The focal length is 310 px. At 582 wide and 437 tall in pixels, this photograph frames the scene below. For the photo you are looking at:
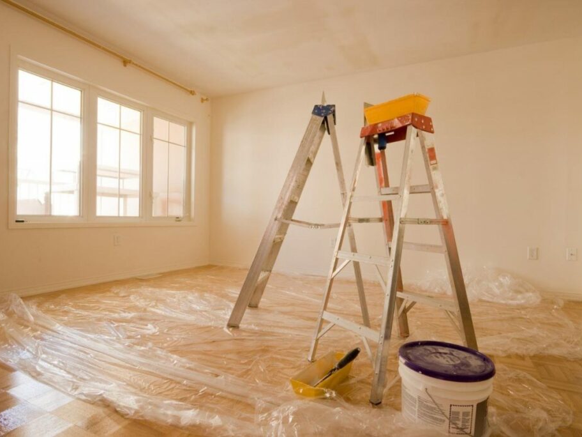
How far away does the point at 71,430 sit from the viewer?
105 cm

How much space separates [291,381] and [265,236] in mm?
902

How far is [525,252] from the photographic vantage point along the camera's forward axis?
9.43 feet

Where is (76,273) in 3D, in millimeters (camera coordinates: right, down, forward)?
(-2037, 527, 3064)

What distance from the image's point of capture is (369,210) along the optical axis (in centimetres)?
351

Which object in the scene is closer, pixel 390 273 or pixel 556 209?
pixel 390 273

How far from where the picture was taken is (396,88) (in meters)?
3.40

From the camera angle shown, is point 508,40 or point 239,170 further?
point 239,170

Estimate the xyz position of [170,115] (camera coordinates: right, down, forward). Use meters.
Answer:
(-1.55, -1.32, 4.08)

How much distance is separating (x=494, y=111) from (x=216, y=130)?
3.45 metres

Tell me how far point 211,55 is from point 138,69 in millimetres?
904

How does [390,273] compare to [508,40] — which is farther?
[508,40]

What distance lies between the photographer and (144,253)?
3698mm

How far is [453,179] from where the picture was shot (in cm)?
314

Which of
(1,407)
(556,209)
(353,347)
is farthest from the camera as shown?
(556,209)

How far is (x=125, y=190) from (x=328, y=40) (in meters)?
2.69

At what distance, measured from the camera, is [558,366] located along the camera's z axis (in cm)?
149

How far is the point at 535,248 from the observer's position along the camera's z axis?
9.32 ft

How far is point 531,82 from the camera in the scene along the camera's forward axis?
2856 millimetres

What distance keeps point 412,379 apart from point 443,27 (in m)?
2.90

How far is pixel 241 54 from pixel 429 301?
304 cm

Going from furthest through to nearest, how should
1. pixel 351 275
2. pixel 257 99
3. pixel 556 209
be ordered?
pixel 257 99, pixel 351 275, pixel 556 209

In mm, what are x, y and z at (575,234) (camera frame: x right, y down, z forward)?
(2568, 147, 2729)
